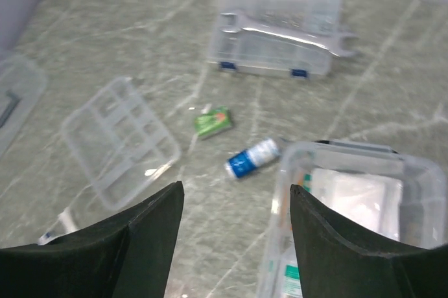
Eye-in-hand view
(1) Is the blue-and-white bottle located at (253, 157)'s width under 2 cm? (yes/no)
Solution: No
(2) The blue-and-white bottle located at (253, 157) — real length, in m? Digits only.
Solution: 0.083
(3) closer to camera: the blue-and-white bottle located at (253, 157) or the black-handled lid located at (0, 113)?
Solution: blue-and-white bottle
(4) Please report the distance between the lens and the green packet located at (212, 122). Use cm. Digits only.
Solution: 45.9
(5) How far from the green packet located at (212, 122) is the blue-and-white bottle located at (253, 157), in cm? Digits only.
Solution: 9.6
